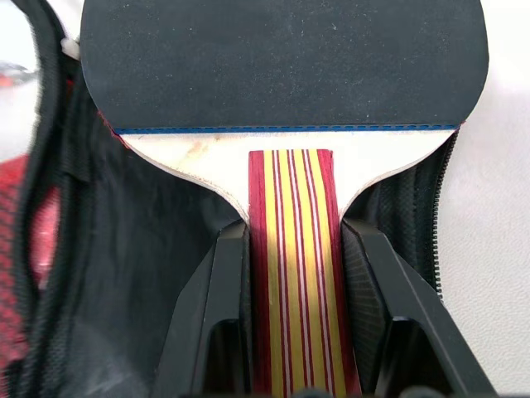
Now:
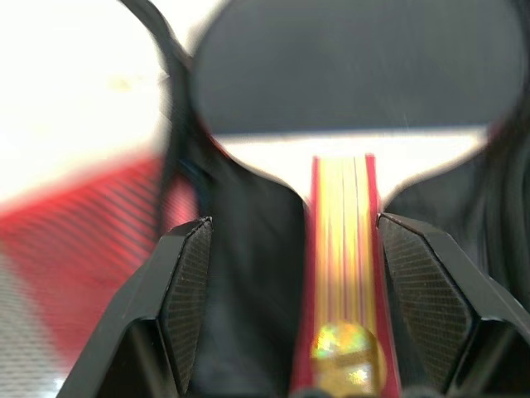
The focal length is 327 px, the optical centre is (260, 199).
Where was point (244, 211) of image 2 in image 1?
[121, 222]
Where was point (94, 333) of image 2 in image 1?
on the gripper
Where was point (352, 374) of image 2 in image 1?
out of view
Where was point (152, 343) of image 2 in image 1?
on the gripper
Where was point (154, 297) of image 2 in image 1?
on the gripper
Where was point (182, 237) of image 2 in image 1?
on the gripper
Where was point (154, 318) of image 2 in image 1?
on the gripper
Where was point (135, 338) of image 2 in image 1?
on the gripper
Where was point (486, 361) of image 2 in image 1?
on the gripper
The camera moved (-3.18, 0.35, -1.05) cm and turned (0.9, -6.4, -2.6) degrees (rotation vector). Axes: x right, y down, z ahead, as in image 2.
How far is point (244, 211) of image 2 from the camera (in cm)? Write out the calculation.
Same point in image 1: (121, 222)
Lens distortion: small
Corrected for the turn = (121, 222) rotated by (-0.9, 6.4, 2.6) degrees = (161, 221)
Disparity in x = 161 − 244 = -83 px
Pixels from centre = 161 − 260 = -99 px
Depth = (focal length × move right − pixels from centre × move ahead) ÷ disparity = (327 × (-3.18) − (-99) × (-1.05)) ÷ (-83) = (-1039.86 − 103.95) ÷ (-83) = -1143.81 ÷ (-83) = 13.8 cm
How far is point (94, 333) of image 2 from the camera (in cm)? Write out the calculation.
Same point in image 1: it moves with the camera, so can't triangulate
Depth ≈ 5.9 cm
